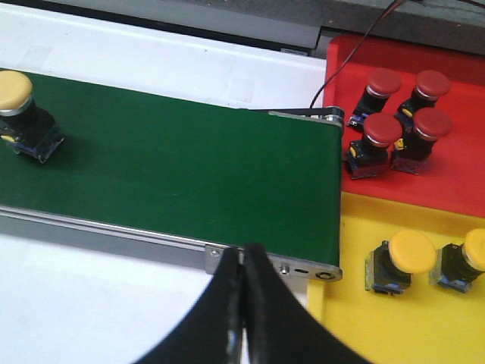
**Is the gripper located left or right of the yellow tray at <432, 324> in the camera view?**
left

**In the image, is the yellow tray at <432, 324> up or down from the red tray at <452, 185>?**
down

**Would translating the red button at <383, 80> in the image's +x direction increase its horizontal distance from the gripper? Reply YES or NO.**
YES

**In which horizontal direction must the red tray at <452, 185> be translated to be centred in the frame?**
left

